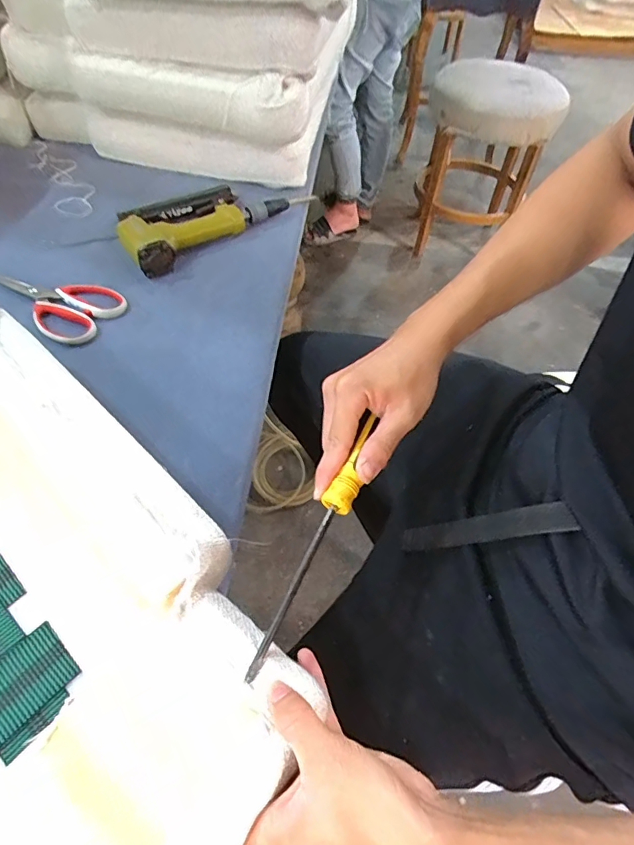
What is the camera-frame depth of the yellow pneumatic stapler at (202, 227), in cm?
70.6
